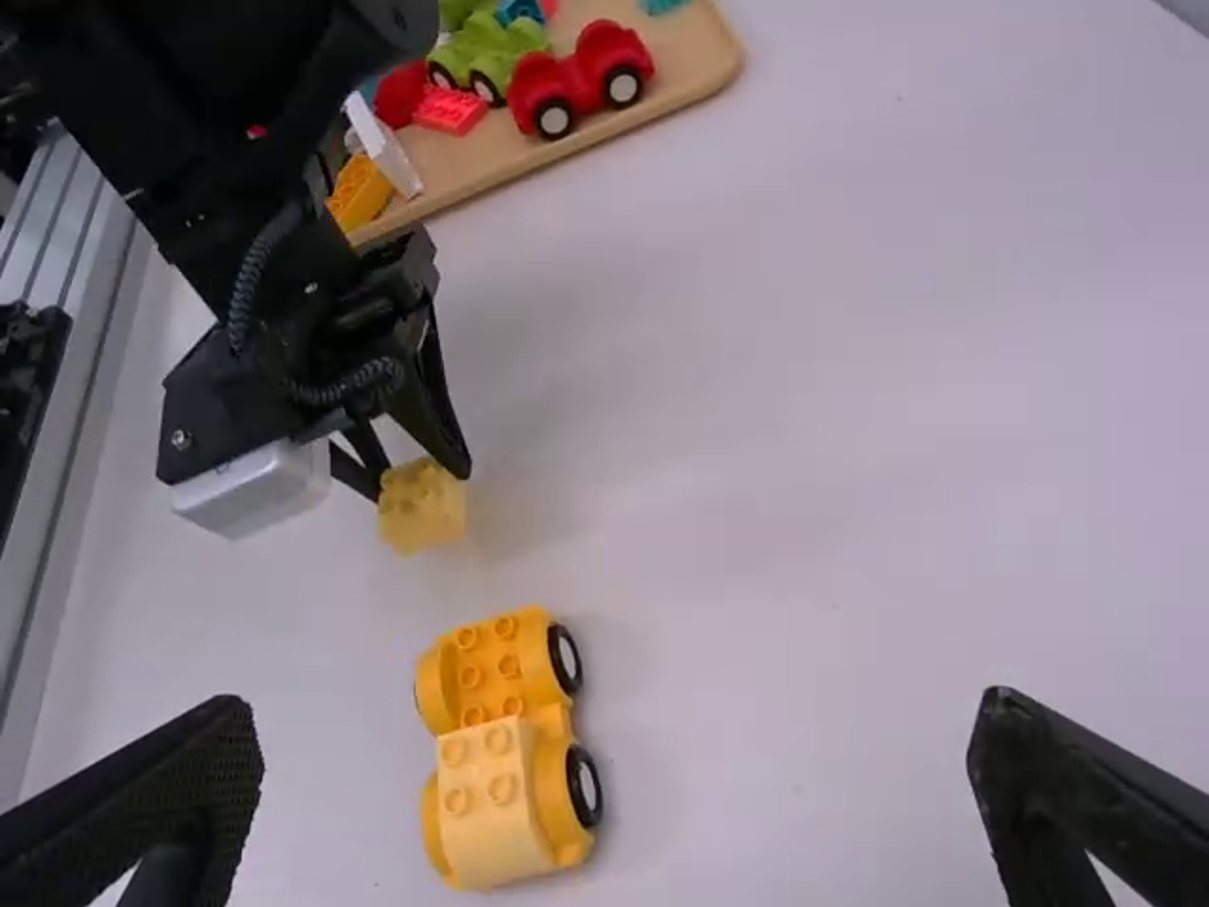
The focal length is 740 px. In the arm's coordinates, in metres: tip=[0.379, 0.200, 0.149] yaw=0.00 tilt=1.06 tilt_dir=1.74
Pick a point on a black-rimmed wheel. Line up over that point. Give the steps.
Black-rimmed wheel: pixel (586, 788)
Going straight down, the gripper lands at: (781, 863)
Gap right in the picture ~ -0.064 m
Gap up in the picture ~ 0.024 m
Picture right, in the arm's axes = (cos(yaw), sin(yaw)) = (cos(0.00), sin(0.00)) = (1.000, 0.000)
Picture up, in the arm's axes = (-sin(yaw), cos(yaw)) = (0.000, 1.000)
Move = gap right * picture right + gap up * picture up = -0.064 * (1.000, 0.000) + 0.024 * (0.000, 1.000) = (-0.064, 0.024) m
New position = tip + move = (0.379, 0.200) + (-0.064, 0.024) = (0.315, 0.224) m
Distance to move = sqrt((-0.064)**2 + 0.024**2) = 0.068 m
Lined up already (within 0.02 m)? 0.068 >= 0.02, so no
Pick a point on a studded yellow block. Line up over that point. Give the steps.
Studded yellow block: pixel (422, 501)
Going straight down, the gripper lands at: (781, 863)
Gap right in the picture ~ -0.127 m
Gap up in the picture ~ 0.136 m
Picture right, in the arm's axes = (cos(yaw), sin(yaw)) = (cos(0.00), sin(0.00)) = (1.000, 0.000)
Picture up, in the arm's axes = (-sin(yaw), cos(yaw)) = (0.000, 1.000)
Move = gap right * picture right + gap up * picture up = -0.127 * (1.000, 0.000) + 0.136 * (0.000, 1.000) = (-0.127, 0.136) m
New position = tip + move = (0.379, 0.200) + (-0.127, 0.136) = (0.252, 0.336) m
Distance to move = sqrt((-0.127)**2 + 0.136**2) = 0.186 m
Lined up already (within 0.02 m)? 0.186 >= 0.02, so no
